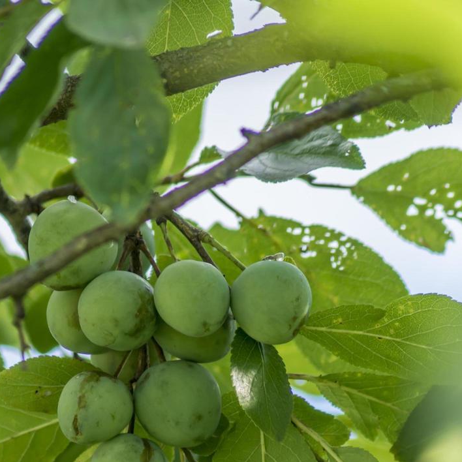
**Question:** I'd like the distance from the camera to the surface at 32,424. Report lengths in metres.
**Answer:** Around 0.490 metres

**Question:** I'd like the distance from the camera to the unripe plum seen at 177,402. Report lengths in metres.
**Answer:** Around 0.417 metres

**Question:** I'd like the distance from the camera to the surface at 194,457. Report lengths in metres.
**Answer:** Around 0.462 metres

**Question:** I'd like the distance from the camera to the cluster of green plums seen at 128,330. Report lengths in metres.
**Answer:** Around 0.416 metres

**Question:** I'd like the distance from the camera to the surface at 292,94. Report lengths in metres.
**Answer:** Around 0.557 metres

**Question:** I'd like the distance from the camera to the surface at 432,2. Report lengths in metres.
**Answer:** Around 0.333 metres

